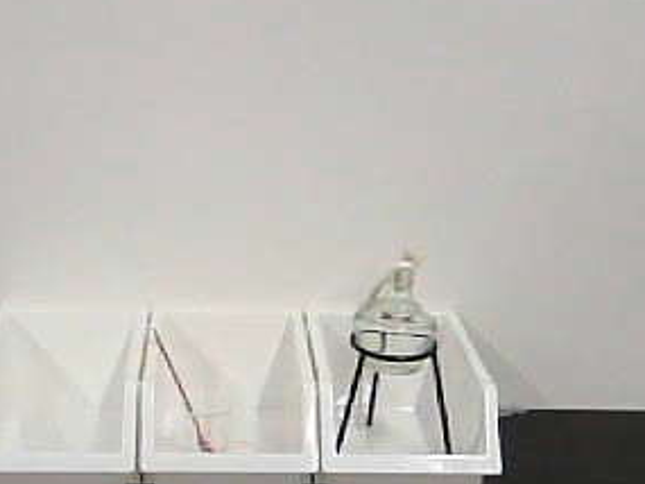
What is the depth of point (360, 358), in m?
1.14
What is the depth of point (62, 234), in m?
1.11
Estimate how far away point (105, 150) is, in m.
1.07
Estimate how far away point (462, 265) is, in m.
1.11
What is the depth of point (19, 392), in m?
1.16
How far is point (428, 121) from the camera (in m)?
1.06
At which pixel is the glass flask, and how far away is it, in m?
(397, 326), 1.018 m
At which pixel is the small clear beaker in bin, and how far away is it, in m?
(191, 426), 1.114 m
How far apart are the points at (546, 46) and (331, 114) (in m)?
0.21
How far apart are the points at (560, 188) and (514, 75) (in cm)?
12.0
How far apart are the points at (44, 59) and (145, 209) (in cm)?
16.9
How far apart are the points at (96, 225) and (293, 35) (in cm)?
26.2
